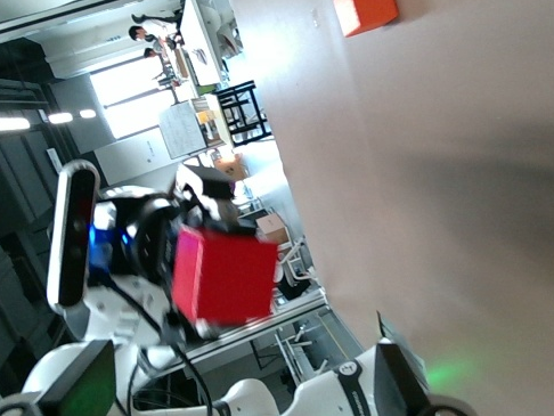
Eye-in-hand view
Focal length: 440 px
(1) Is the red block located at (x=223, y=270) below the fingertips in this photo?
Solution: No.
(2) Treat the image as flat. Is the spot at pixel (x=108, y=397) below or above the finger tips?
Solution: Below.
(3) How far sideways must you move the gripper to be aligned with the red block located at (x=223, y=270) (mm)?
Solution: Left 20 millimetres.
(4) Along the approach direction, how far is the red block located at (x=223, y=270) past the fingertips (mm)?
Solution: 93 millimetres.
